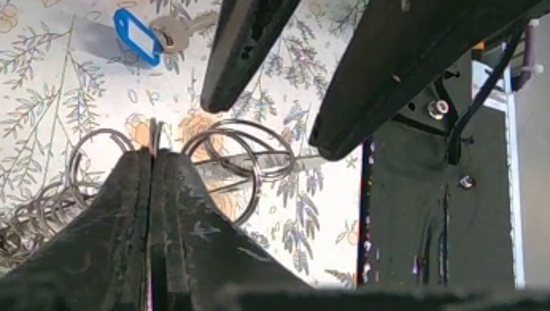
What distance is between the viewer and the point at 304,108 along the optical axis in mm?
456

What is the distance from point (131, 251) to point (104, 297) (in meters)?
0.018

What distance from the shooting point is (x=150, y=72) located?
1.325ft

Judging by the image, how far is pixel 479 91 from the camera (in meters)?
0.522

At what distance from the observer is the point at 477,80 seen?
541mm

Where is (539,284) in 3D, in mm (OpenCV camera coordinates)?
(179, 87, 513)

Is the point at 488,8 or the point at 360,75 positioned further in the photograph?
the point at 360,75

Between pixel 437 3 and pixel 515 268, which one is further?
pixel 515 268

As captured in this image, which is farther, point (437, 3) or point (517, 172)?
point (517, 172)

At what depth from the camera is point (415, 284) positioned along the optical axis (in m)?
0.459

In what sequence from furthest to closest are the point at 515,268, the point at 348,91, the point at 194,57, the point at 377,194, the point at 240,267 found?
the point at 515,268 → the point at 377,194 → the point at 194,57 → the point at 348,91 → the point at 240,267

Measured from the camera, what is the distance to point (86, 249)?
87mm

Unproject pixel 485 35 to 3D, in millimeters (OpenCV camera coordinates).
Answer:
(38, -22, 131)

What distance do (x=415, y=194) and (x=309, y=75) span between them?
4.17 inches

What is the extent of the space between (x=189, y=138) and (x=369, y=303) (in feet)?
1.233

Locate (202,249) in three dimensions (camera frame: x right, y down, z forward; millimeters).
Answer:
(-10, 12, 90)

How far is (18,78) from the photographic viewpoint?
14.19 inches

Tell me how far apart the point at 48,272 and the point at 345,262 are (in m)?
0.370

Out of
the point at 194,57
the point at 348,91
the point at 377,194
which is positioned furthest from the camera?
the point at 377,194

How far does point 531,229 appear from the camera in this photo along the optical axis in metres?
0.526

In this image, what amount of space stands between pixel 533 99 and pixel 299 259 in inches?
10.24

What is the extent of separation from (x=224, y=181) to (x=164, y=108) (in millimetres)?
56

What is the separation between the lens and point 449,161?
49.9 cm
